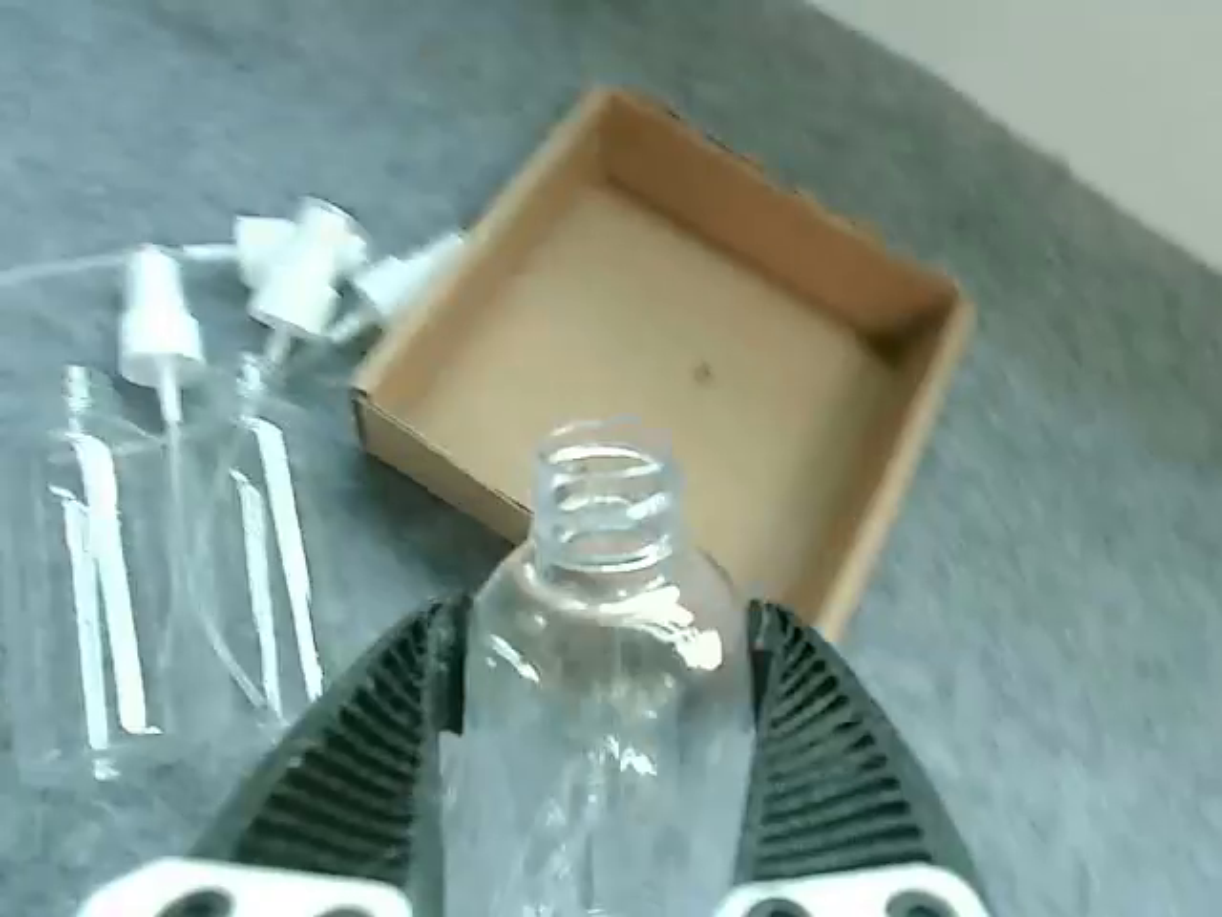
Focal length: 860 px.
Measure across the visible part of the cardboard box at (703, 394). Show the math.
Physical span ≈ 15.4 cm
Edge pixels: (467, 251), (895, 510)
Span in the image = sqrt((895 - 467)^2 + (510 - 251)^2) = 500 px
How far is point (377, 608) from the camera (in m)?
0.258
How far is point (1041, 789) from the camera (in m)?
0.279
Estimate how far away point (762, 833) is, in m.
0.088
